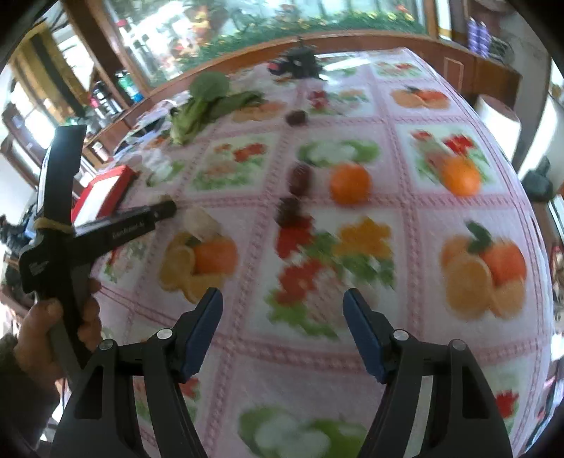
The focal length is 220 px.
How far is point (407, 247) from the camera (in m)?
0.14
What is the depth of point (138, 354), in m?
0.06
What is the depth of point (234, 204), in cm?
20.2
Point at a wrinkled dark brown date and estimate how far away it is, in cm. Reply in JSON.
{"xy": [300, 175], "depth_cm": 17.4}
